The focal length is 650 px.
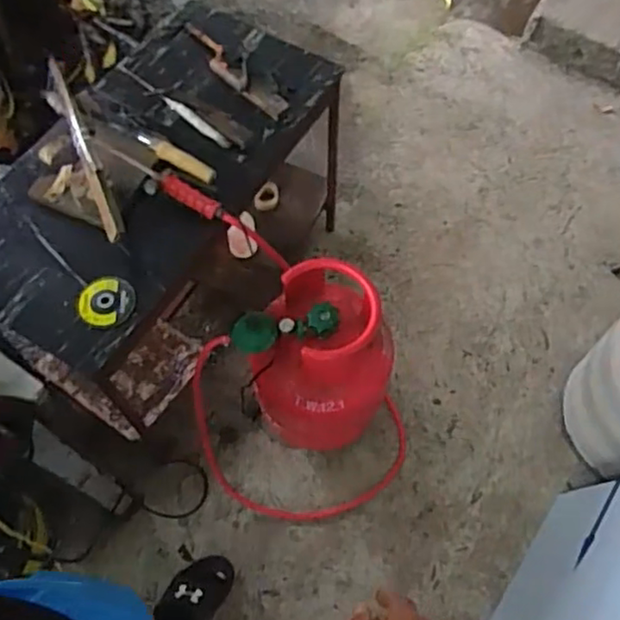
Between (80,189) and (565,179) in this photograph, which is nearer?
(80,189)

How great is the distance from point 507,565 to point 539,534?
0.352 ft

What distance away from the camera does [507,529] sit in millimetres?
1511

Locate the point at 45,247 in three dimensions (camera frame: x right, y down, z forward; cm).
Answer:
(-47.6, -11.1, 118.5)

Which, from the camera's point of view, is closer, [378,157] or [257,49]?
[257,49]

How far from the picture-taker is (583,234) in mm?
1917

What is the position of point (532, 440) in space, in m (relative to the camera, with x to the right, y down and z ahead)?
(0.561, 0.328, 1.610)

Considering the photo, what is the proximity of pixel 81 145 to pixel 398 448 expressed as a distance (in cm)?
100.0

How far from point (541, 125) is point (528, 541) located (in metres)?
1.302

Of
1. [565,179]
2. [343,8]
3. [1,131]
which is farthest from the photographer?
[343,8]

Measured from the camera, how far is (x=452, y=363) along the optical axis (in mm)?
1710

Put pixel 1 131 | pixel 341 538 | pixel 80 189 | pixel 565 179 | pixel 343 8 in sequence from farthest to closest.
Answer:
1. pixel 343 8
2. pixel 565 179
3. pixel 1 131
4. pixel 341 538
5. pixel 80 189

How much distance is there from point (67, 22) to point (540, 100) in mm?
1488

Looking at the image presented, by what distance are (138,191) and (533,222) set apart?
3.938 ft

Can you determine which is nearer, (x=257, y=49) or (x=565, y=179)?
(x=257, y=49)

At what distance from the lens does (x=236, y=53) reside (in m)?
1.344

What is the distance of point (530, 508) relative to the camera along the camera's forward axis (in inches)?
60.41

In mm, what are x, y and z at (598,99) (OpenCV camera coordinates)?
(952, -695, 2125)

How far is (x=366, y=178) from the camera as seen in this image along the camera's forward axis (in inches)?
78.08

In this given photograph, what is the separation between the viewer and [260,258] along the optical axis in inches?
69.32

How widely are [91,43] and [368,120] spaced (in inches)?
35.26

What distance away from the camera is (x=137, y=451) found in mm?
1563

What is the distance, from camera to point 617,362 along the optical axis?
4.349ft
